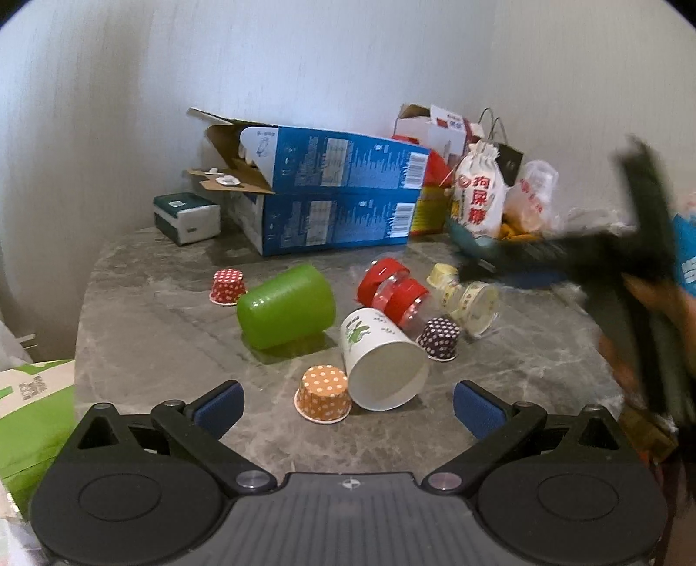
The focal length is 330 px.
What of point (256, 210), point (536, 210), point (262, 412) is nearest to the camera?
point (262, 412)

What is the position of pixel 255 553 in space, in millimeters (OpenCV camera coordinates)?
(-15, 39, 39)

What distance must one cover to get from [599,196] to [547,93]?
365 millimetres

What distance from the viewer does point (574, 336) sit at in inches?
16.88

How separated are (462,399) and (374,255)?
1.480 ft

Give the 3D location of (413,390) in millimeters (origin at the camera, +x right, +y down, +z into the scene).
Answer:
(56, 70, 271)

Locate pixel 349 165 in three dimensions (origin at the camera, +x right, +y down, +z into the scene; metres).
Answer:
(0.002, -0.224, 0.476)

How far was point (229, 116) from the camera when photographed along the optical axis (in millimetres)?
544

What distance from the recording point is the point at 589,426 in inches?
2.90

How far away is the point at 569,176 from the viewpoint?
75.3cm

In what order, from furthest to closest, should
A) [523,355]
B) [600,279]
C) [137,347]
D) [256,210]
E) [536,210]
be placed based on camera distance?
[536,210] → [256,210] → [523,355] → [137,347] → [600,279]

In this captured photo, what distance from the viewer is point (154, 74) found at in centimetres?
40.3

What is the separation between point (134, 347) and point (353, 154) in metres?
0.408

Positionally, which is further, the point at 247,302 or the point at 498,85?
the point at 498,85

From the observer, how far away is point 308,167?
439 mm

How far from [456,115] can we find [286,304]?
78.6 centimetres

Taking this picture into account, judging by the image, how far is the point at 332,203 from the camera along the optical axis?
1.642 ft

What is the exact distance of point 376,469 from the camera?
8.64 inches

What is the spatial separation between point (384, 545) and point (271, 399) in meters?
0.235

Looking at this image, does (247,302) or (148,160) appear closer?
(247,302)

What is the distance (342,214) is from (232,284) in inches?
9.54

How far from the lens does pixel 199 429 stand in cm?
7.7

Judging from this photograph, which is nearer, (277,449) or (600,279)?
(600,279)
